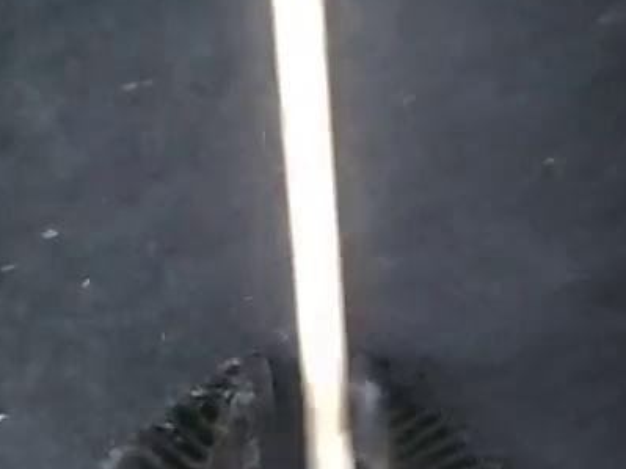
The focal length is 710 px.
5.6cm: is the spot at (353, 130) farther than that from the camera?
yes

If you stretched a string from the spot at (77, 432) straight to the spot at (353, 130), how long would it be in centimeters? Digits only.
7.0

From the viewpoint of this shot, is the spot at (126, 198) under 6.1cm away?
no

Could you tell me how far apart the spot at (126, 198) and the spot at (231, 18) really are in centimeters? Digits only.
3.1

I'd like the distance from the camera to the spot at (7, 214). [centimeters] Digits only.
11.0

What depth does the camera see the spot at (225, 356) at in centimeters? Digits only.
11.8

Depth comparison between the spot at (231, 18) and the spot at (77, 432): which is farther?
spot at (77, 432)

Depth of the spot at (258, 113) from the viewer in centimeters? Digits only.
10.4

